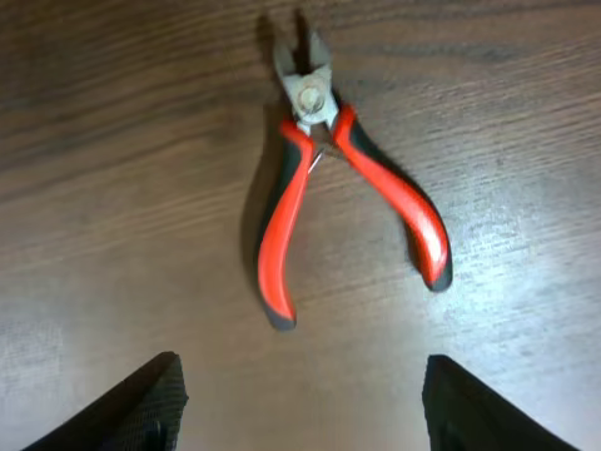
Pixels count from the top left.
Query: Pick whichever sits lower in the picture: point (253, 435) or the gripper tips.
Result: Point (253, 435).
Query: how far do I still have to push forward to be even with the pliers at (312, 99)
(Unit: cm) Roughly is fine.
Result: 6 cm.
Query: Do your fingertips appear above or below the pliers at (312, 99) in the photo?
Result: Below.
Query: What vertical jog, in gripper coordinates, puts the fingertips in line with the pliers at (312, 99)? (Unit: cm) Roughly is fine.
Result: Up 5 cm.
